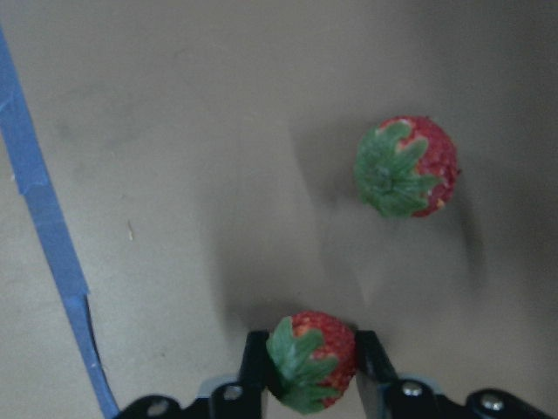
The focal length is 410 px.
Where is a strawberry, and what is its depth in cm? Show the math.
Position in the image: (405, 166)
Edges: (355, 166), (456, 166)
Size in pixels = 456 - 355 = 101 px
Real size ~ 2.9 cm
Distance from the camera = focal length * real size / size in pixels = 410 * 2.9 / 101 = 11.8 cm
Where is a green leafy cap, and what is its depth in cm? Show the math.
Position in the image: (390, 185)
Edges: (379, 128), (409, 215)
Size in pixels = sqrt((409 - 379)**2 + (215 - 128)**2) = 92 px
Real size ~ 2.7 cm
Distance from the camera = focal length * real size / size in pixels = 410 * 2.7 / 92 = 12.0 cm
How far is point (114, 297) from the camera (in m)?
0.14
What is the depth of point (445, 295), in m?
0.16
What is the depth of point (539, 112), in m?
0.15
